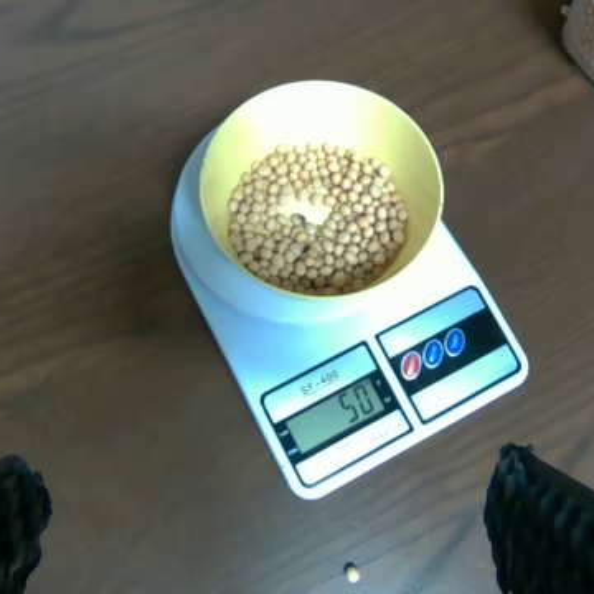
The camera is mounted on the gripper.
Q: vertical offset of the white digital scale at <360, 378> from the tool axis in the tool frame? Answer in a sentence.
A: It's 9.7 cm down in the gripper's frame.
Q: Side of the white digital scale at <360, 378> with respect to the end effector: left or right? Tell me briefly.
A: Looks like right.
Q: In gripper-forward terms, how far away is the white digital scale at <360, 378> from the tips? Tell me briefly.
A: Something like 17.6 cm.
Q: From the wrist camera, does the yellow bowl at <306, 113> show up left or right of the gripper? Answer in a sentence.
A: I'm going with right.
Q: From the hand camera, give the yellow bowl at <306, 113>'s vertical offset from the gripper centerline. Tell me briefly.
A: Should be 3.4 cm up.
